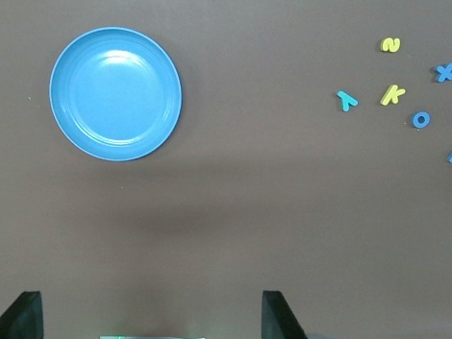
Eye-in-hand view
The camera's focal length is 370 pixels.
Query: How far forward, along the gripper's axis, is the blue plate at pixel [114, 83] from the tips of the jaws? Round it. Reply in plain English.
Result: Moving straight along its axis, the tool tip reaches the level of the blue plate at pixel [114, 83] after 41 centimeters.
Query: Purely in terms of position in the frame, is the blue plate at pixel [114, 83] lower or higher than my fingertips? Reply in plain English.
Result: The blue plate at pixel [114, 83] is higher in the frame.
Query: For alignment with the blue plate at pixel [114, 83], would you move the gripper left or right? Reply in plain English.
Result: Relative to the gripper, the blue plate at pixel [114, 83] is on the left.
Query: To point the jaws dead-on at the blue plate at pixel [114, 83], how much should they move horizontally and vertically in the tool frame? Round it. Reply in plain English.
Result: In the end effector's frame, pointing the fingers straight at the blue plate at pixel [114, 83] calls for a shift of 8 centimeters left and 14 centimeters up.
